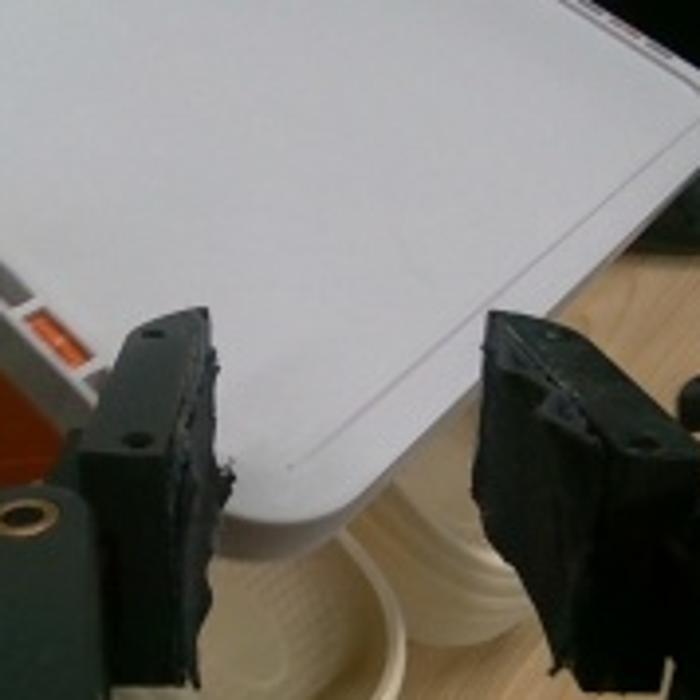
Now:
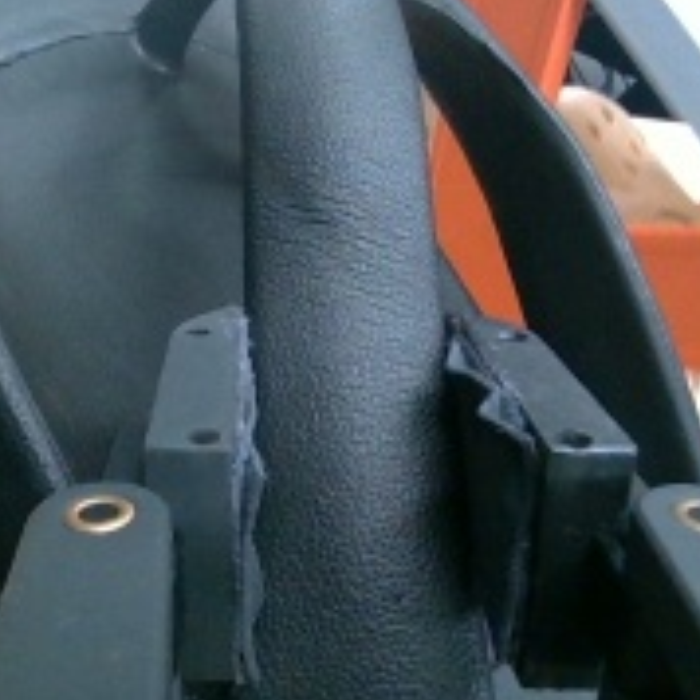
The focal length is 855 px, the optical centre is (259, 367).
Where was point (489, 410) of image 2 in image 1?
on the gripper
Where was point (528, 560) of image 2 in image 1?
on the gripper
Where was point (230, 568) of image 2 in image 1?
on the gripper
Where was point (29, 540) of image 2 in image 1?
on the gripper
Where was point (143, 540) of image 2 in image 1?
on the gripper
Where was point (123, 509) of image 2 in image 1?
on the gripper
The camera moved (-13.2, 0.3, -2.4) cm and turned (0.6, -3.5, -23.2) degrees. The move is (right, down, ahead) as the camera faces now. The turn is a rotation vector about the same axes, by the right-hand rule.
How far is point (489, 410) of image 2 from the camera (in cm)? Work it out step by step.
Same point in image 1: it moves with the camera, so can't triangulate
Depth ≈ 8.9 cm
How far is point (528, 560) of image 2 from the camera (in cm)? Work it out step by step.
Same point in image 1: it moves with the camera, so can't triangulate
Depth ≈ 8.0 cm
